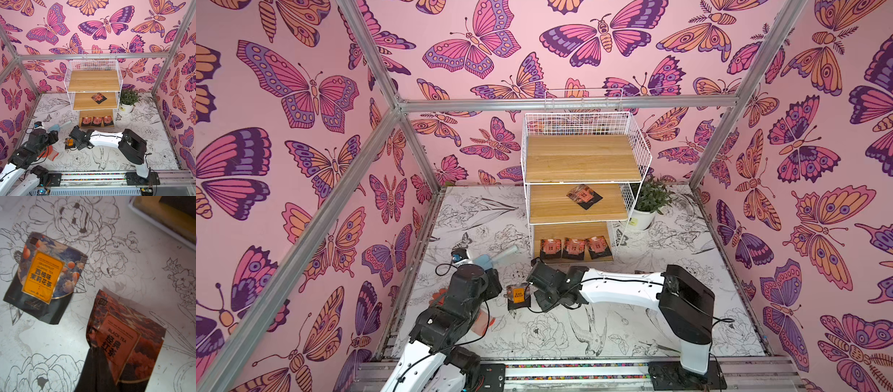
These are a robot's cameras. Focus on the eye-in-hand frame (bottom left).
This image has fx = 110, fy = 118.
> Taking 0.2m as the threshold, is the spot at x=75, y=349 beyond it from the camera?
no
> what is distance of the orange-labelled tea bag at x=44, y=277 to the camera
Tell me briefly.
Close to 0.131m.
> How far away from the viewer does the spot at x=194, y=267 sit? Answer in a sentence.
The spot at x=194, y=267 sits about 0.128m away.
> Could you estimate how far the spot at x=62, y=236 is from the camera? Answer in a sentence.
That's 0.135m.
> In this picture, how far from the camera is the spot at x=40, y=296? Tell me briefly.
Looks like 0.133m.
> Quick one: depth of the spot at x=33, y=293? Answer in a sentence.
It's 0.134m away.
